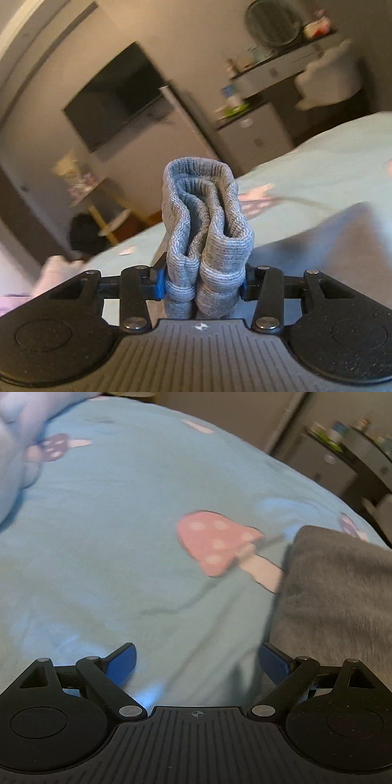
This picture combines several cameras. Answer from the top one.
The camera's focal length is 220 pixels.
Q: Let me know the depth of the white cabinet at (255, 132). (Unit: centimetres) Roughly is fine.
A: 135
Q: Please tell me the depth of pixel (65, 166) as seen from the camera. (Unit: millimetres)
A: 1857
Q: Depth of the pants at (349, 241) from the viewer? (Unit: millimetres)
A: 218
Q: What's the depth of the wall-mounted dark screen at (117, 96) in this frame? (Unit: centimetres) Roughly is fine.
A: 167
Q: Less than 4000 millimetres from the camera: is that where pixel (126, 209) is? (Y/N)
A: Y
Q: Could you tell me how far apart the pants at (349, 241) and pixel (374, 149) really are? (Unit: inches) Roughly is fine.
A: 10
